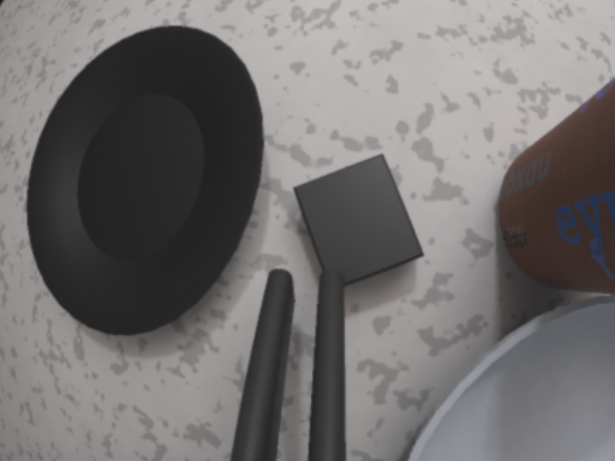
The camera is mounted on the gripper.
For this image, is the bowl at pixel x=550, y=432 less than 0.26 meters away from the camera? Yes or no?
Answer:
Yes.
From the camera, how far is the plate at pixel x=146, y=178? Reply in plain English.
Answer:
The depth at the plate at pixel x=146, y=178 is 0.154 meters.
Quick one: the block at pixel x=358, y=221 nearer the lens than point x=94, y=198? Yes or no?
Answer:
Yes.
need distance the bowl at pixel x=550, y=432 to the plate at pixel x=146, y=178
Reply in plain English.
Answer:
The estimated distance from the plate at pixel x=146, y=178 to the bowl at pixel x=550, y=432 is 0.231 meters.
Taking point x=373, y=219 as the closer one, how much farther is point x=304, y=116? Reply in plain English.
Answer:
With point x=373, y=219 set to zero depth, point x=304, y=116 sits at 0.031 meters.
